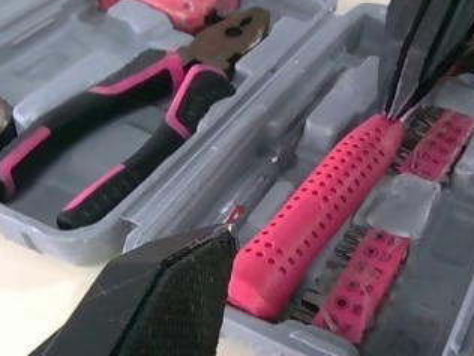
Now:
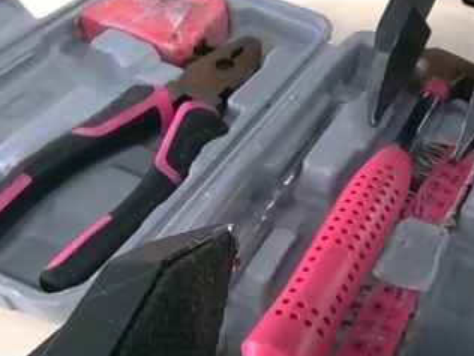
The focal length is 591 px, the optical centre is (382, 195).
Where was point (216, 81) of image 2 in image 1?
[225, 47]
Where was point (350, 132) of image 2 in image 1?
[351, 96]
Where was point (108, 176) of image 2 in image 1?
[121, 132]
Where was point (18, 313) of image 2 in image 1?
[36, 252]
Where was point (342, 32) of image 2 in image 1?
[347, 4]
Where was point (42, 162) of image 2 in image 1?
[61, 117]
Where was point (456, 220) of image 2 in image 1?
[450, 177]
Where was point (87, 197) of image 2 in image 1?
[102, 149]
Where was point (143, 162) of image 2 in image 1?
[154, 121]
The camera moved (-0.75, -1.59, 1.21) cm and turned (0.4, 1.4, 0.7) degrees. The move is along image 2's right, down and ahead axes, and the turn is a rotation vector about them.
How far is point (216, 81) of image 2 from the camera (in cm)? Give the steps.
Match in image 1: (225, 47)
Lens distortion: small
Without the rotation = (225, 47) rotated by (-0.4, -1.4, -0.7) degrees = (208, 52)
Parallax in y = 52 − 81 = -29 px
Pixels from centre = 52 − 195 = -143 px
Depth = (focal length × move down − pixels from centre × move ahead) / parallax = (591 × (-1.59) − (-143) × 1.21) / (-29) = (-939.69 − (-173.03)) / (-29) = -766.66 / (-29) = 26.4 cm
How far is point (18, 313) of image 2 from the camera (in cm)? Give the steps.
Match in image 1: (36, 252)
Lens distortion: too large to triangulate
Depth ≈ 19.1 cm
